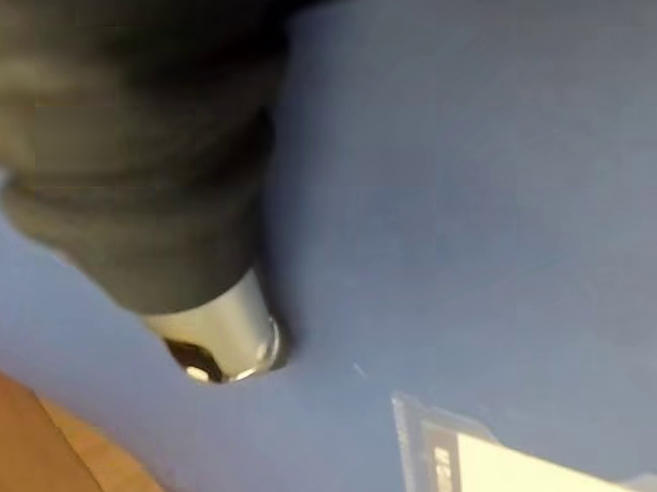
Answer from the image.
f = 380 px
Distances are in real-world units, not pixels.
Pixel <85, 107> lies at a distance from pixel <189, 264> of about 0.03 m.
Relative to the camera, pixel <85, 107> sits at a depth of 0.04 m.
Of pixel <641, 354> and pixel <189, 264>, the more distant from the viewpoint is pixel <641, 354>.
